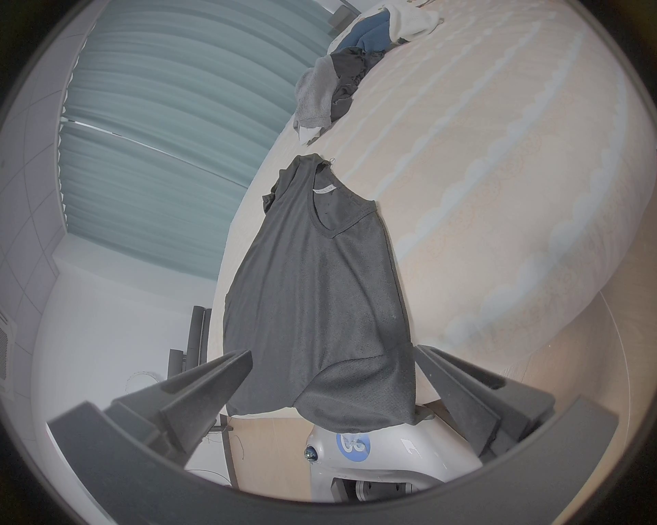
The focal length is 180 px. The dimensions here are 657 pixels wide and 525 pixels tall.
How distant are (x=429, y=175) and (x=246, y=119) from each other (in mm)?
1681

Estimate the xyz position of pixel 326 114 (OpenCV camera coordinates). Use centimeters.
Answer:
(-0.4, -31.5, 31.1)

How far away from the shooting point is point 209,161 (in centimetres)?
130.5

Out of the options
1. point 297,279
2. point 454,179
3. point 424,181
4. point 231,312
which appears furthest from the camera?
point 231,312

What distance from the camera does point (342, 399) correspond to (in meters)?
0.13

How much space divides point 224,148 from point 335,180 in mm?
1639

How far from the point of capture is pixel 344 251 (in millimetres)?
190

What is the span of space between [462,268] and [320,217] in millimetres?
188

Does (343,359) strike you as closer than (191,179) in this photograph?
Yes

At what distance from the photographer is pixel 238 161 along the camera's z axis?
1.39 metres

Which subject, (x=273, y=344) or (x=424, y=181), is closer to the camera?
(x=424, y=181)

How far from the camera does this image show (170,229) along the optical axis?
1.66 meters

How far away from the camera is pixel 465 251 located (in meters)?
0.10

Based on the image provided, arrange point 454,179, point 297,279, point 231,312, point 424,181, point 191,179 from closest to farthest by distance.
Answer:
point 454,179, point 424,181, point 297,279, point 231,312, point 191,179

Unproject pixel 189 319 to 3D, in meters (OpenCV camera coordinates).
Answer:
(-1.829, 0.753, 1.918)

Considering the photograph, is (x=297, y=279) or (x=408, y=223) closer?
(x=408, y=223)

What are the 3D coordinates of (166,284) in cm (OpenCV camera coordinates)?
(-221.4, 29.9, 189.2)

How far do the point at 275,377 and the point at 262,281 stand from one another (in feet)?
0.63

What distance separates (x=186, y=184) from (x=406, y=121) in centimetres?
202.3

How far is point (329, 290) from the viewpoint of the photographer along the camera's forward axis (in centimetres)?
19.3

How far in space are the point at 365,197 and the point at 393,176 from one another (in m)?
0.04

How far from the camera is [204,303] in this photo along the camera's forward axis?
219.0cm

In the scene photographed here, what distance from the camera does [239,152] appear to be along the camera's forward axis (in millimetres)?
1337
